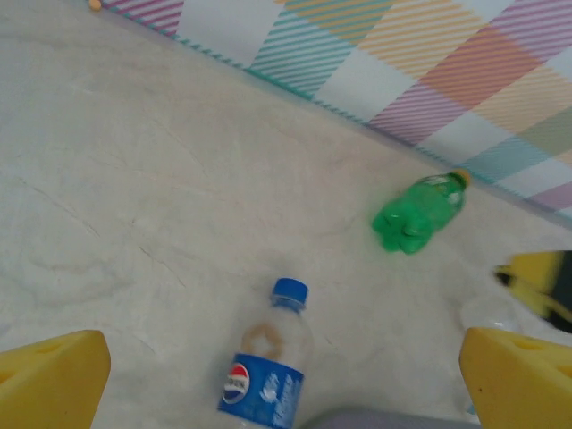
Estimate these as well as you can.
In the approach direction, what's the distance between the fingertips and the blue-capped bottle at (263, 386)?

Approximately 99 mm.

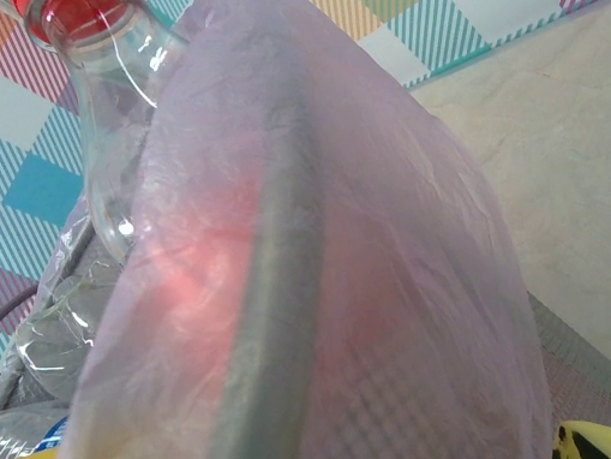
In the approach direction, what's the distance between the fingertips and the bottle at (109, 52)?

Approximately 76 mm.

